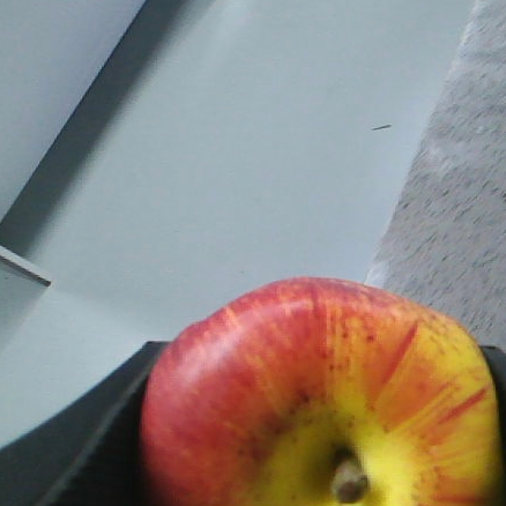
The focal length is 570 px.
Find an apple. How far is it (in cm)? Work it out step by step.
Location: (321, 378)
Opposite edges: (142, 407), (497, 407)
Size in pixels = 497 - 142 = 355 px
Actual size ≈ 5.7 cm
Distance = focal length · actual size / size in pixels = 570 · 5.7 / 355 = 9.2 cm
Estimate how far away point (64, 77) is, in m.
1.808
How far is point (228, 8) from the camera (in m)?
1.818
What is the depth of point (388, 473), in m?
0.089
